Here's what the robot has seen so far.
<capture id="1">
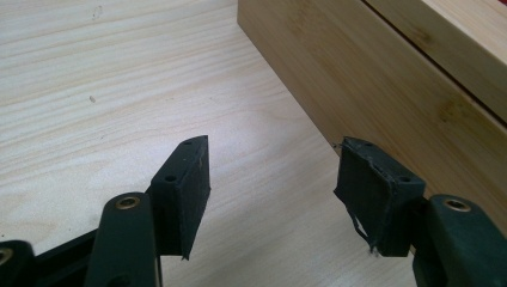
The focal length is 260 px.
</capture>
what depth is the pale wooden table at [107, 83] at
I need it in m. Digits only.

0.159

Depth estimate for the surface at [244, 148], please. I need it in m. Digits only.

0.146

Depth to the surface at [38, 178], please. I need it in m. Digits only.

0.127

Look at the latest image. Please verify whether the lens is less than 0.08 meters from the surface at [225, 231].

no

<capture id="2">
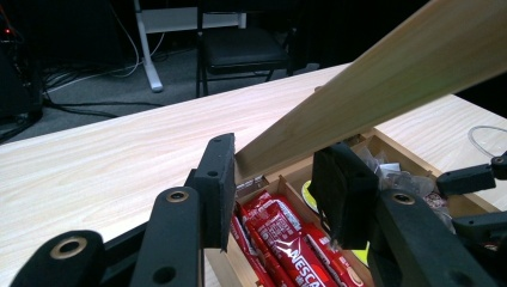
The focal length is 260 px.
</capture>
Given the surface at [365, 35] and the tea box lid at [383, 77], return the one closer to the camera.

tea box lid at [383, 77]

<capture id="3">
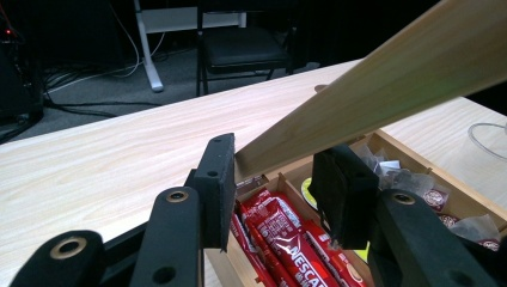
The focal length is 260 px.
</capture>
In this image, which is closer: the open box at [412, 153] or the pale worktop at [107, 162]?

open box

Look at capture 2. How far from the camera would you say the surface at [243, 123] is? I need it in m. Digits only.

0.426

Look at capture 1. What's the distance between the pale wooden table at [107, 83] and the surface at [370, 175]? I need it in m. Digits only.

0.156

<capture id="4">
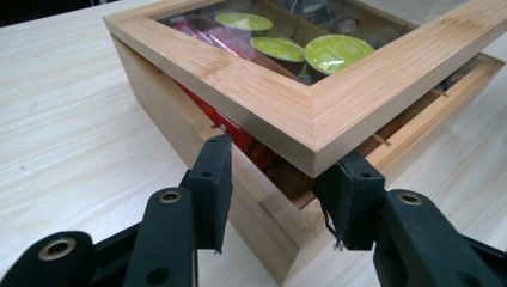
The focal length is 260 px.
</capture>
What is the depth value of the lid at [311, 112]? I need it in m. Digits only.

0.085

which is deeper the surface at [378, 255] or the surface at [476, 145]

surface at [476, 145]

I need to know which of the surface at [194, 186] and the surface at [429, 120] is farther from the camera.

surface at [429, 120]

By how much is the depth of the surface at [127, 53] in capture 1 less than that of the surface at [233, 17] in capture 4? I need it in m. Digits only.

0.064

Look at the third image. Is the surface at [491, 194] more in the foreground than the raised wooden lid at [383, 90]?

no

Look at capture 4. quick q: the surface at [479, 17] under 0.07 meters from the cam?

no

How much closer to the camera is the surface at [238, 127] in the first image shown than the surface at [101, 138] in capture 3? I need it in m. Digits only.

0.224

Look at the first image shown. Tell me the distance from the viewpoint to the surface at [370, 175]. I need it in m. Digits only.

0.078

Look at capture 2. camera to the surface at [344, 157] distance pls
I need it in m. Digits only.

0.085

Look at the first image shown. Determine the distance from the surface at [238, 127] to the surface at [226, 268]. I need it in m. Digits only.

0.075

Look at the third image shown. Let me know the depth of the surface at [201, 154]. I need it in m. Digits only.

0.362

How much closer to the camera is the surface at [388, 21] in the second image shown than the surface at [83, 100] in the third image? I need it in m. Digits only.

0.270

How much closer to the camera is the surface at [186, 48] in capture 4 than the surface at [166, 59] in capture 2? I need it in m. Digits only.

1.942

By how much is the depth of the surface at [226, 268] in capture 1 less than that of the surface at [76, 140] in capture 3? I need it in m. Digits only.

0.252

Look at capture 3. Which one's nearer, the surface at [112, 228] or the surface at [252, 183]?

surface at [252, 183]

